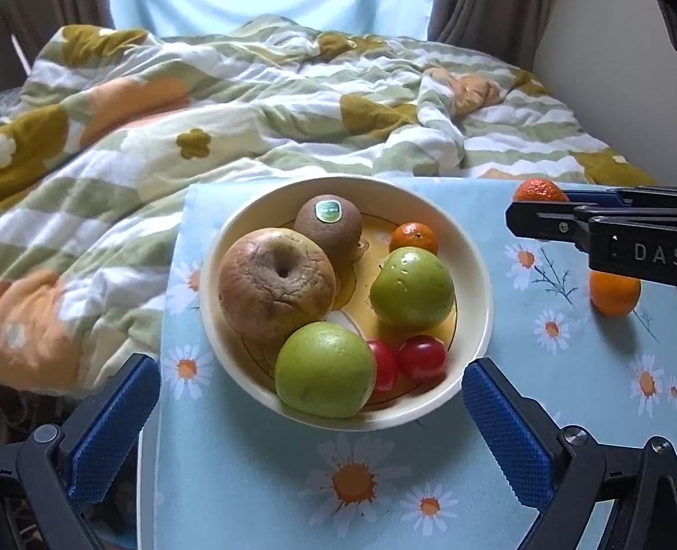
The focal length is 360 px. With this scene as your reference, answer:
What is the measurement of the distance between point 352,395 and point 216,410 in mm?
97

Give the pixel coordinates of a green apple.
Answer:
(324, 369)

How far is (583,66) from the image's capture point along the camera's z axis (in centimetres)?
87.8

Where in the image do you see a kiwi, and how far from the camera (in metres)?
(328, 225), 0.249 metres

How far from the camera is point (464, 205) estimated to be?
13.21 inches

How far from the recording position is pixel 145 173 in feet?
1.797

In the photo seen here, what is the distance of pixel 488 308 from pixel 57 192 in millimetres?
673

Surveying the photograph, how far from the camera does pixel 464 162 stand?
68.8 cm

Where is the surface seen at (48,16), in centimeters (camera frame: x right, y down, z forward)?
(-100.4, -90.2, 68.5)

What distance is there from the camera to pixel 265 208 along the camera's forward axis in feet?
0.888

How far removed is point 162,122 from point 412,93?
0.585 meters

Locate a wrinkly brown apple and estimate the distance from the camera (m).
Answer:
(278, 292), 0.189 m

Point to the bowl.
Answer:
[476,272]

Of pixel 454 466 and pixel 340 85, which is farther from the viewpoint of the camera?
pixel 340 85

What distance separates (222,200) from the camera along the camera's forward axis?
313 millimetres

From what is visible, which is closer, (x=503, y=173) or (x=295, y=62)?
(x=503, y=173)

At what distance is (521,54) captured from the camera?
1.141 m

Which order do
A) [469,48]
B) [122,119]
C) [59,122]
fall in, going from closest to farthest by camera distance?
[59,122] < [122,119] < [469,48]

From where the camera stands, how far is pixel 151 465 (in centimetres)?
17.8

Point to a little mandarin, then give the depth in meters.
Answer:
[413,238], 0.254 meters

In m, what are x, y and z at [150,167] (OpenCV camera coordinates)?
(-0.330, -0.188, 0.552)

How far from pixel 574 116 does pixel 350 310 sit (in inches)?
39.52
